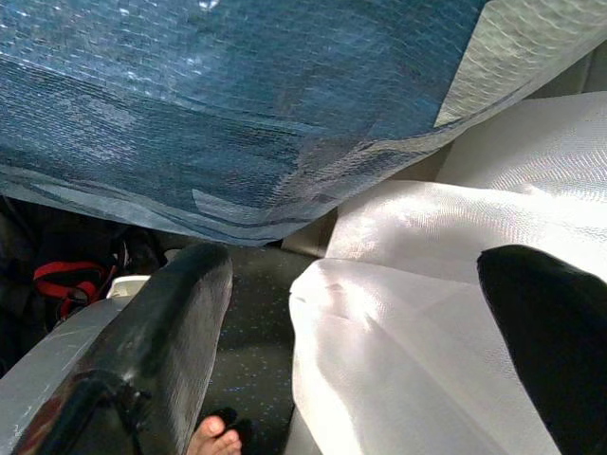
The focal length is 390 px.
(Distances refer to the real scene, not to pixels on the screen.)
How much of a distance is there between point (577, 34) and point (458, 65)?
1.09 inches

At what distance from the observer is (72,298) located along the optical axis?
58.0cm

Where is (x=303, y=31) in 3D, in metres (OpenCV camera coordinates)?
(0.000, -0.046, 0.091)

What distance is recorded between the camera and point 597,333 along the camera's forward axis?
6.4 centimetres

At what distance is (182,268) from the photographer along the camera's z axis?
0.250ft

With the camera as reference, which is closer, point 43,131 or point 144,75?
point 144,75

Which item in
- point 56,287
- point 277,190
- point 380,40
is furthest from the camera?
point 56,287

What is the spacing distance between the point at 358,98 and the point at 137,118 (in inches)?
3.11

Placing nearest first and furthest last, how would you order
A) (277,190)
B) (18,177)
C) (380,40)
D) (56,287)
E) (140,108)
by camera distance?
(380,40), (140,108), (277,190), (18,177), (56,287)

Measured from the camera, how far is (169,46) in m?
0.098

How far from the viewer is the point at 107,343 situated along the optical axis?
0.057 metres

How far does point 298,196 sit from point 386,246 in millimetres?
125

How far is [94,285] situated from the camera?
1.976ft

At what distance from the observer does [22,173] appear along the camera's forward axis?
0.804 ft

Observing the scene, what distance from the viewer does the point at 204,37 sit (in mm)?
94

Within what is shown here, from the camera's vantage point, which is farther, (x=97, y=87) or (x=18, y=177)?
(x=18, y=177)

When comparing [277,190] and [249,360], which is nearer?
[277,190]

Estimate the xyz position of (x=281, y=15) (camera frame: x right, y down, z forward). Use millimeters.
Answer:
(-5, -47, 87)

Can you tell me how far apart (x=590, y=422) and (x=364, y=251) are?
0.265 m

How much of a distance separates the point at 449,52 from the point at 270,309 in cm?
65.0

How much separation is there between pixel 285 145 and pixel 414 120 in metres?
0.045

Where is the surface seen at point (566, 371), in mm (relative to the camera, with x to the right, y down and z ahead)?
(49, 27, 71)

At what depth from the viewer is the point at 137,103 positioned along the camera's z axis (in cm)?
12.4
